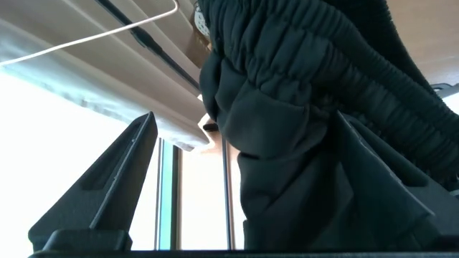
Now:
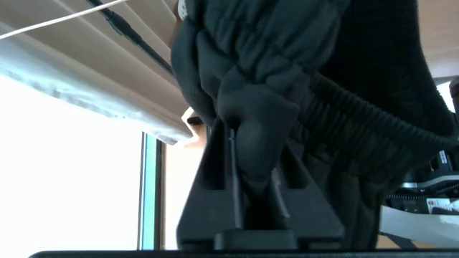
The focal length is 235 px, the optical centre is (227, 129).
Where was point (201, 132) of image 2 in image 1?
[217, 139]
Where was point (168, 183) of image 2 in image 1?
[184, 189]
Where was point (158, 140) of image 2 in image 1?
[175, 147]
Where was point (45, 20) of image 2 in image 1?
[76, 35]
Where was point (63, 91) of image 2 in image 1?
[90, 100]
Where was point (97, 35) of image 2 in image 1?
[121, 47]
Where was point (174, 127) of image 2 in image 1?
[191, 134]
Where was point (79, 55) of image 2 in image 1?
[105, 66]
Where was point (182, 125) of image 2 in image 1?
[199, 131]
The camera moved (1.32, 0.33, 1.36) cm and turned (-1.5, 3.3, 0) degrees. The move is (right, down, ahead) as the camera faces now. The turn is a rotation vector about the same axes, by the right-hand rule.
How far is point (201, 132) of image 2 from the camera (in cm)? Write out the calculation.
Same point in image 1: (217, 139)
Lens distortion: small
With the camera's turn undone = (217, 139) rotated by (1.5, -3.3, 0) degrees = (203, 133)
Disparity in x = 203 - 201 = 2 px, too small to triangulate
Depth by eye ~ 129.2 cm
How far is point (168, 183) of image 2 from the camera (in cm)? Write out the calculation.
Same point in image 1: (184, 189)
Lens distortion: small
With the camera's turn undone = (184, 189) rotated by (1.5, -3.3, 0) degrees = (170, 183)
Disparity in x = 170 - 168 = 2 px, too small to triangulate
Depth by eye ~ 129.0 cm
